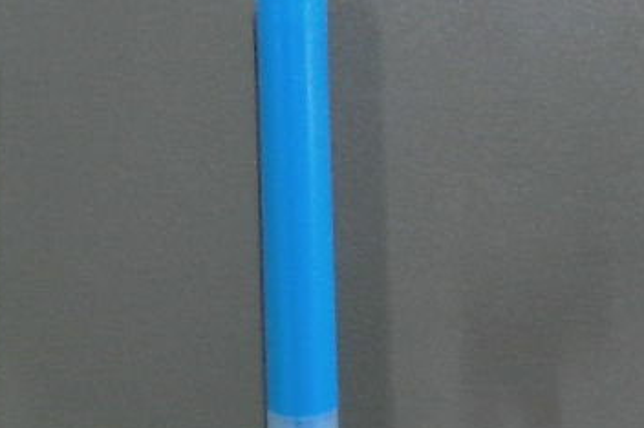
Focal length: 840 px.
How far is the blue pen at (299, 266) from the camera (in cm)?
18.8
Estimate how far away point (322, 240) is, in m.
0.186
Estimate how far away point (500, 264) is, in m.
0.195
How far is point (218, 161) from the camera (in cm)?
19.9
